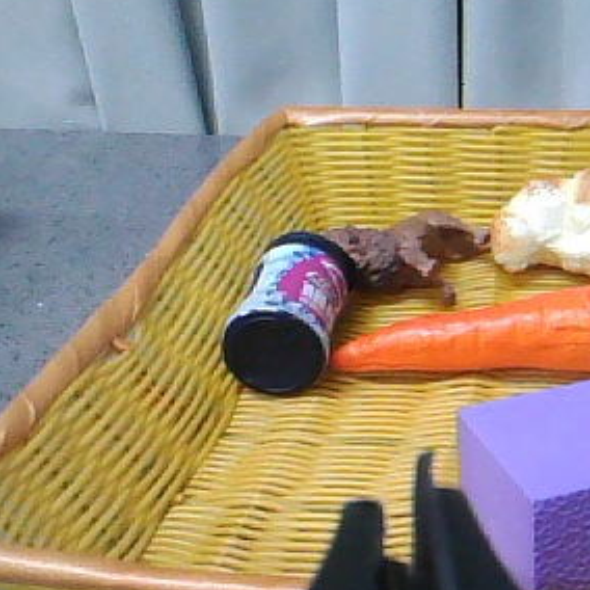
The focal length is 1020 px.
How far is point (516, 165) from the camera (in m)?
0.589
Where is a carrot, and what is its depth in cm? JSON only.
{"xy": [582, 329], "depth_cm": 45.7}
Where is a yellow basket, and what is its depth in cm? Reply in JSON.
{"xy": [148, 499], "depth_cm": 38.7}
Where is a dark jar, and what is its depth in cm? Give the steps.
Position in the image: (277, 333)
Edges: (246, 298), (333, 327)
Apparent size = sqrt((333 - 246)^2 + (327 - 298)^2) = 92 px
Actual size: about 4.0 cm
Distance from the camera = focal length * actual size / apparent size = 1020 * 4.0 / 92 = 44.3 cm
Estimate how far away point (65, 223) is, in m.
0.649
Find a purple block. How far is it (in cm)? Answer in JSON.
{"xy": [586, 485], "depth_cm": 29.2}
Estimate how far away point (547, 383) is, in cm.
46.4
